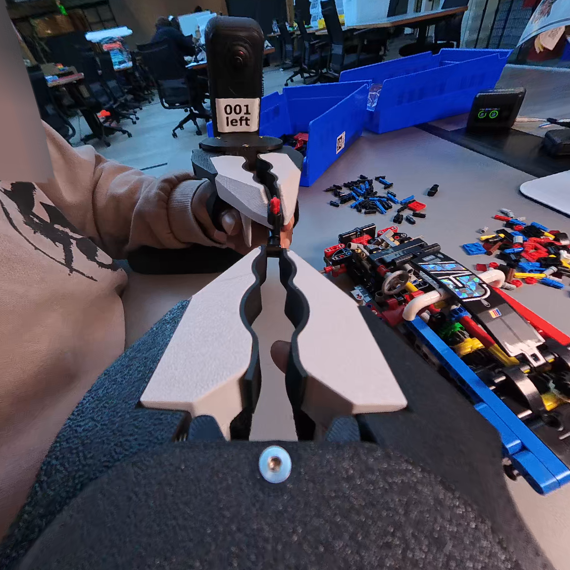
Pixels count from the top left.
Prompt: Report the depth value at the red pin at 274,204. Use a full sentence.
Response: In camera coordinates, the red pin at 274,204 has a depth of 5.6 inches.

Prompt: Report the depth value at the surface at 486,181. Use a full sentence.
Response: In camera coordinates, the surface at 486,181 has a depth of 15.6 inches.

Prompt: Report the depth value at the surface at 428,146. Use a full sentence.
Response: In camera coordinates, the surface at 428,146 has a depth of 20.2 inches.

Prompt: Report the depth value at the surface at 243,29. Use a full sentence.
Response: In camera coordinates, the surface at 243,29 has a depth of 7.6 inches.

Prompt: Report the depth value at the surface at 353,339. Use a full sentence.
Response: In camera coordinates, the surface at 353,339 has a depth of 3.2 inches.

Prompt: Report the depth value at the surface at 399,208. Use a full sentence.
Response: In camera coordinates, the surface at 399,208 has a depth of 14.5 inches.

